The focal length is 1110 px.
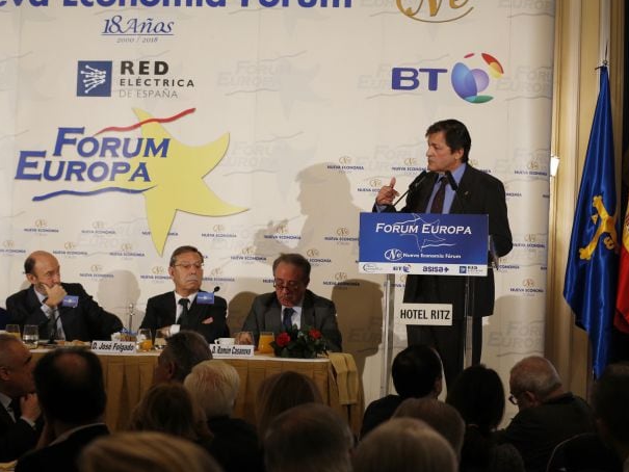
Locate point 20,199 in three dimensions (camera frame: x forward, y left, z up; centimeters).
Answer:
(905, 239, 30)

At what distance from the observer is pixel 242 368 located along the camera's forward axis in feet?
21.5

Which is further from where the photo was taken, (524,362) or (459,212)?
(459,212)

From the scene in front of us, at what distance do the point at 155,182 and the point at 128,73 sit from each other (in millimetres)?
915

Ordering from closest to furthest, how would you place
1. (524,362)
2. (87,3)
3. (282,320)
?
(524,362) < (282,320) < (87,3)

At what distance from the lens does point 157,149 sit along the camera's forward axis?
897 centimetres

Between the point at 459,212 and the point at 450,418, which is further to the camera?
the point at 459,212

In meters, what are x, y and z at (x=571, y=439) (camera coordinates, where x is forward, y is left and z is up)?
(3.87, -0.90, -0.71)

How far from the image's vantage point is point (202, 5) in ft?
29.5

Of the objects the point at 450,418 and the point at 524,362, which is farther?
the point at 524,362

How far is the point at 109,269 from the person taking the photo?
8894 millimetres

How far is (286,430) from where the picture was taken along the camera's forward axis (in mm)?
2457

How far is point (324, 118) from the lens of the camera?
8.75m

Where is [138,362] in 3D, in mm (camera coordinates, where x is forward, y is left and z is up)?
(6564, 1036, -745)

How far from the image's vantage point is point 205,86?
894 centimetres

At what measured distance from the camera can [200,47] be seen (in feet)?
29.4

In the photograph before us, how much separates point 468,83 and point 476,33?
0.41m

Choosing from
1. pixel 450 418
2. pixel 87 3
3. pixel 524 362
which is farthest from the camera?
pixel 87 3

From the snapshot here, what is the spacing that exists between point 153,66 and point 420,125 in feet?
7.25

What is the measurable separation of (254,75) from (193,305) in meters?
2.10

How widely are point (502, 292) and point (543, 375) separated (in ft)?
12.8

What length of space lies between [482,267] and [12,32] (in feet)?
15.5

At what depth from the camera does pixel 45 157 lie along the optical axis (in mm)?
9035
